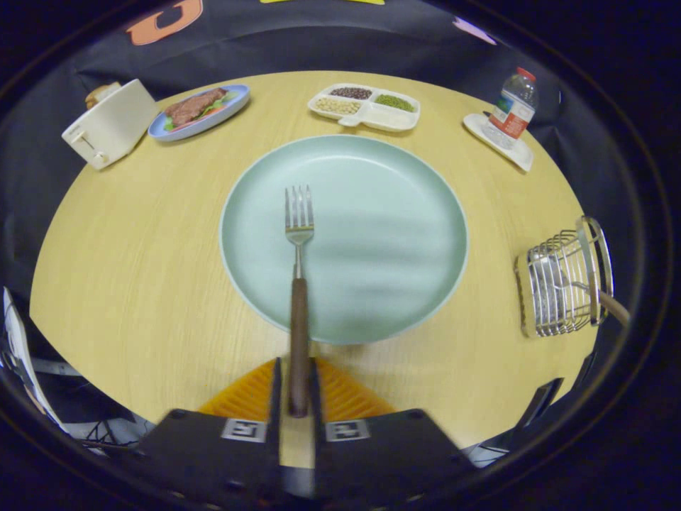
Prompt: Which sits closer to the camera, pixel (264, 101) or the fork seen at (298, 284), in this frame?
Response: fork seen at (298, 284)

Prompt: Give me the range from the camera to the pale green plate seen at (411, 213). (Unit: cm) Number only.
Response: 20.2

Prompt: Hey, which is nearer the camera, pixel (150, 394) or the light wood-grain table seen at (128, 284)?
Response: pixel (150, 394)

Prompt: Tell me the distance from the viewpoint to pixel (301, 174). (Unit: cm) Number only.
Response: 21.5

Prompt: What depth would a depth sensor at the camera report for pixel (230, 192) in cm? Number only.
Response: 17.5

